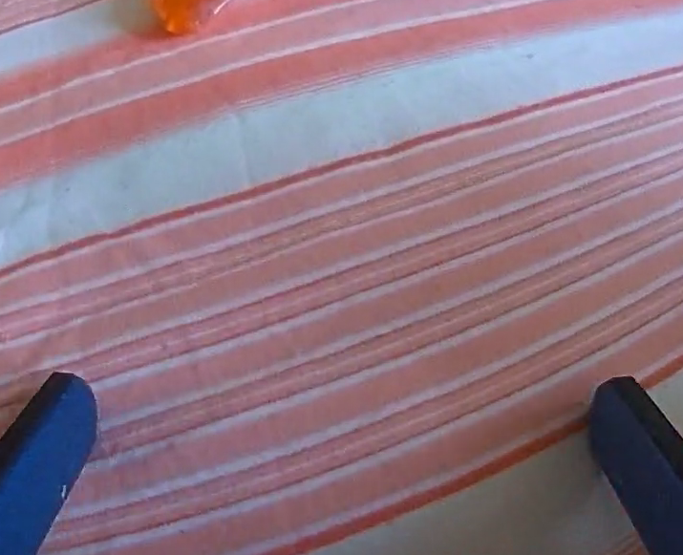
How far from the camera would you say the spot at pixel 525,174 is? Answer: ~144 mm
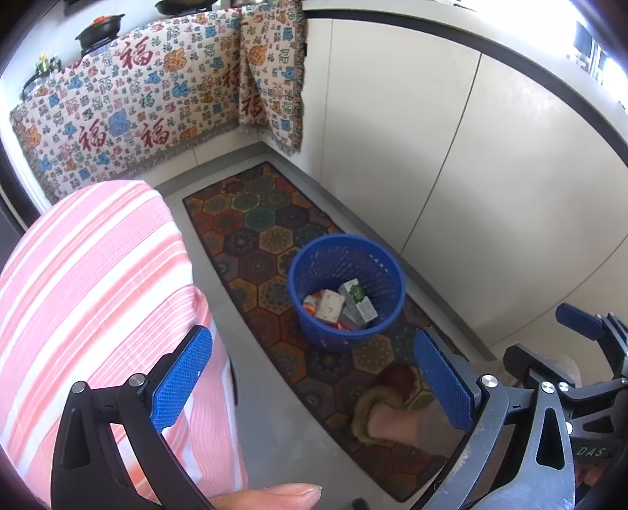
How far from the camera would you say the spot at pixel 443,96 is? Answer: ~352 mm
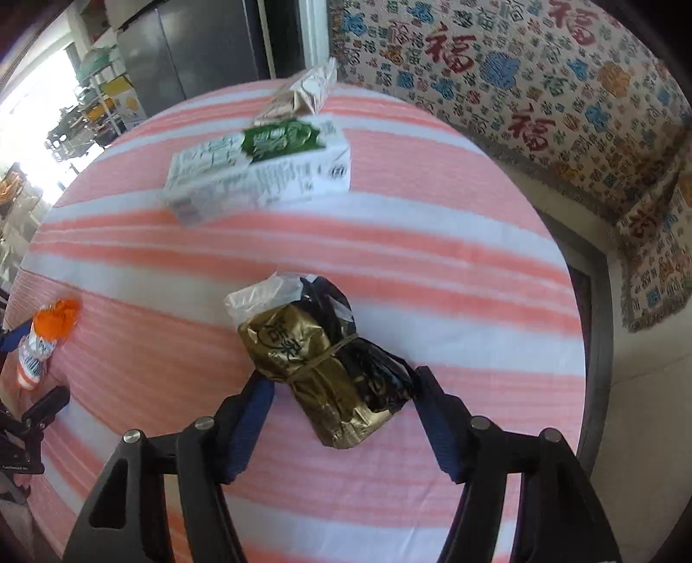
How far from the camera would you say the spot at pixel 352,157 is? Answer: ~187 mm
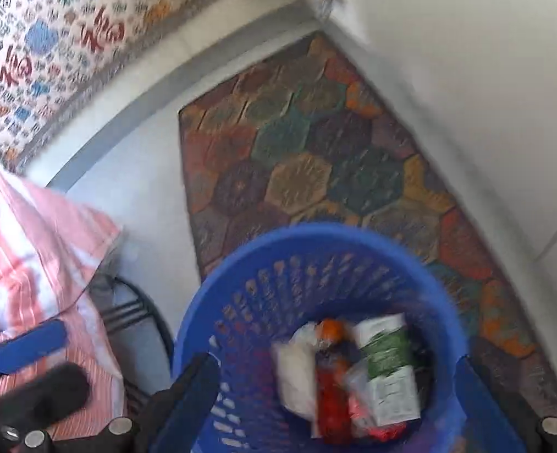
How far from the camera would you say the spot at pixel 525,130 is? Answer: ~254 mm
